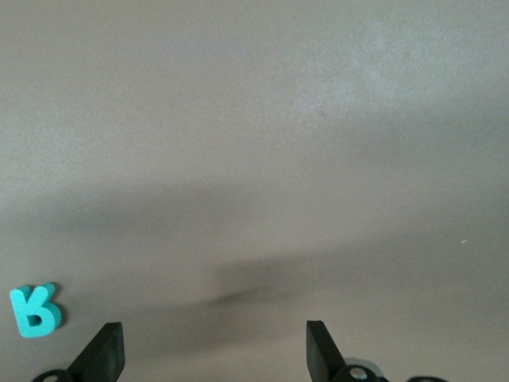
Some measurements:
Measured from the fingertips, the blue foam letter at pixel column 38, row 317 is 0.136 m away.
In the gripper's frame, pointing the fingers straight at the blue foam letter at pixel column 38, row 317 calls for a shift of 0.122 m left and 0.021 m down.
